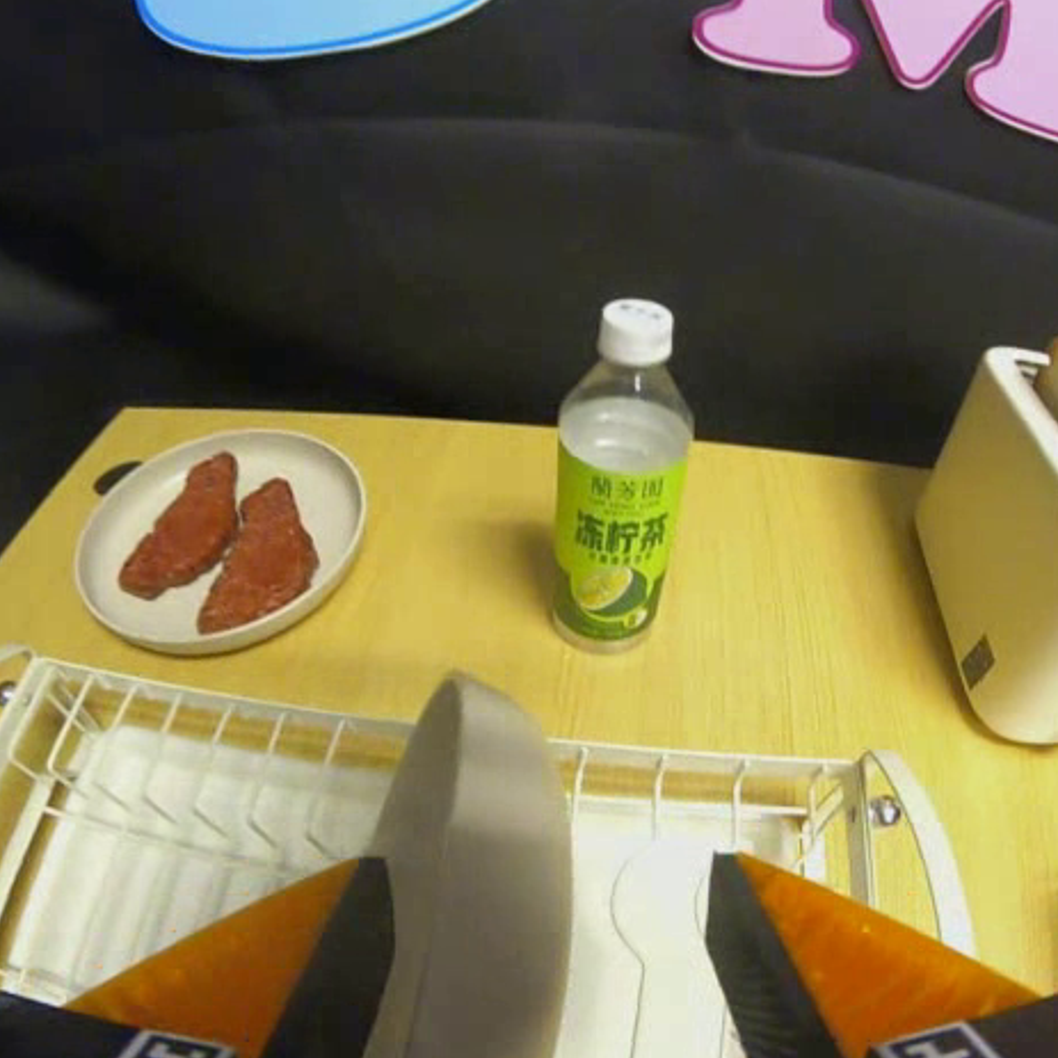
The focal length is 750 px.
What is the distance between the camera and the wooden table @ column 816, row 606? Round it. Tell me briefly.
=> Looks like 17 inches.
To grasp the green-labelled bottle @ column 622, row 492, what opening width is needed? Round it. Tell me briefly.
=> 2 inches
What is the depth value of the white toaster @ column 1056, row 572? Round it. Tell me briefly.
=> Looks like 12 inches.
